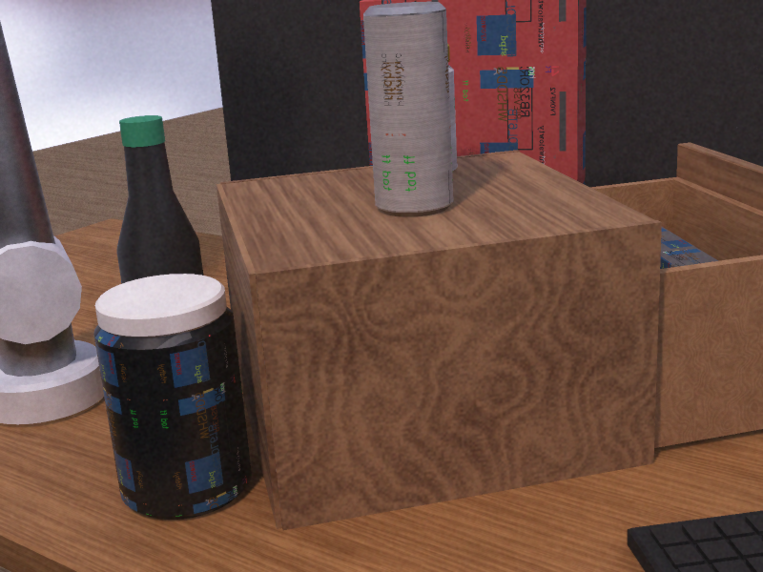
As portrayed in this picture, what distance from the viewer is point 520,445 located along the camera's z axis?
0.636m

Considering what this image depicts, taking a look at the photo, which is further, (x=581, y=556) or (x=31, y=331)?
(x=31, y=331)

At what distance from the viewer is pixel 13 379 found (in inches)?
30.49

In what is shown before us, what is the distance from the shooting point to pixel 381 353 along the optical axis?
0.594 metres

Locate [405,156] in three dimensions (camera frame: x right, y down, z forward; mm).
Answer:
(16, -83, 641)

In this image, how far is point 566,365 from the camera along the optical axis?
626 millimetres

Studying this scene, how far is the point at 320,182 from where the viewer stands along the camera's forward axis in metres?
0.770

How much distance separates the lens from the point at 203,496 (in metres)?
0.627

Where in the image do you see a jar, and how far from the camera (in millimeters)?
[173, 395], 601 millimeters

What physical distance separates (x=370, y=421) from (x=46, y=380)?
0.300 m

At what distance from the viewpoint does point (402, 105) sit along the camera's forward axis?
24.83 inches

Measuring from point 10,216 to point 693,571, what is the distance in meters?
0.529

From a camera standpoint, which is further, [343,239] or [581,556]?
[343,239]

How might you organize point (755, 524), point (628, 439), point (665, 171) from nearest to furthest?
point (755, 524), point (628, 439), point (665, 171)

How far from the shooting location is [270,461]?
60.2cm

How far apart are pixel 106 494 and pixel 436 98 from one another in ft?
1.120

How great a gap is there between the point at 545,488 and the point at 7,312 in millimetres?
414

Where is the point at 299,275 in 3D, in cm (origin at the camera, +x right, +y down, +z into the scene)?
(-4.7, -0.6, 56.7)
